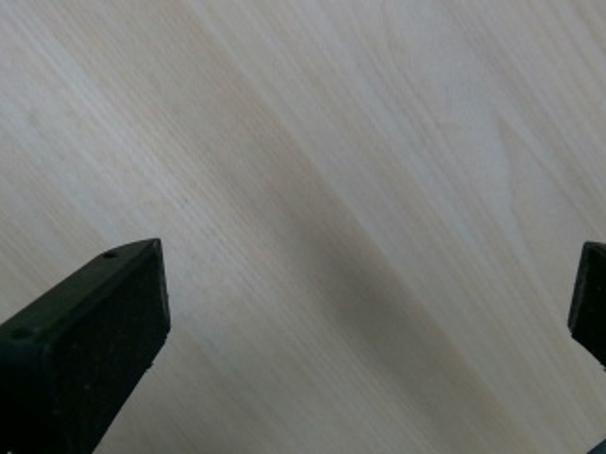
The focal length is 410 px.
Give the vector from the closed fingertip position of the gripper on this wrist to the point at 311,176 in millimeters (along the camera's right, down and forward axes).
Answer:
(-13, -26, 50)

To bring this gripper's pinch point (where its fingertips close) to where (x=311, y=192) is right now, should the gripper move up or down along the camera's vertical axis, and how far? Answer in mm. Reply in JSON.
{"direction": "up", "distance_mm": 20}

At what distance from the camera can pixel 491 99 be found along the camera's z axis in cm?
15.8

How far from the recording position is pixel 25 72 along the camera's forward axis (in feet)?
0.510

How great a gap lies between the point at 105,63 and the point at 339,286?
0.401 ft

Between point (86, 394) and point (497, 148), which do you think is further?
point (497, 148)

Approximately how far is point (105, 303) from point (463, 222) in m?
0.137

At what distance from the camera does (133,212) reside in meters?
0.162

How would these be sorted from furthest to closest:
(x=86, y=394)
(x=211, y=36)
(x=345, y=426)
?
(x=345, y=426), (x=211, y=36), (x=86, y=394)

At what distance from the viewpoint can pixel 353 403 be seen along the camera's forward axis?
0.570ft

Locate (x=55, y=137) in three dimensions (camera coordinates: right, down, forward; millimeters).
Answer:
(-91, -33, 158)

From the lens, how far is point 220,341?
169mm

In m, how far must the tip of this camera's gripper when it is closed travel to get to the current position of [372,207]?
0.055

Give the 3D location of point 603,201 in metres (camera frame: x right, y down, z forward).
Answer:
(0.126, -0.011, 0.164)

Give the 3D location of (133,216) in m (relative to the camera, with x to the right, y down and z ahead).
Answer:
(-0.065, -0.004, 0.162)

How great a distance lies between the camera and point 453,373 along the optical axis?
6.81 inches

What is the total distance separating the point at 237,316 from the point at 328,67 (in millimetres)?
104

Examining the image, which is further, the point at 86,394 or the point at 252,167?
the point at 252,167

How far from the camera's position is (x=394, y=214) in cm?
16.4

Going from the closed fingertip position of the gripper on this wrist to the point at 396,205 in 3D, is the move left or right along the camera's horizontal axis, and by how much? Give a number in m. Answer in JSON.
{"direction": "right", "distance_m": 0.021}

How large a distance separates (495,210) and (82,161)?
0.533 ft

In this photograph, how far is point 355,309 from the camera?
168 millimetres

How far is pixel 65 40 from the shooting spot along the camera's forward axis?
0.154 m

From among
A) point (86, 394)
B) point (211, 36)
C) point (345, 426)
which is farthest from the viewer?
point (345, 426)

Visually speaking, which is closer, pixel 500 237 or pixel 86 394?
pixel 86 394

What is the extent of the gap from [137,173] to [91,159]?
0.017m

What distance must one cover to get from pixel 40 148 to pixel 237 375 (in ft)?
0.378
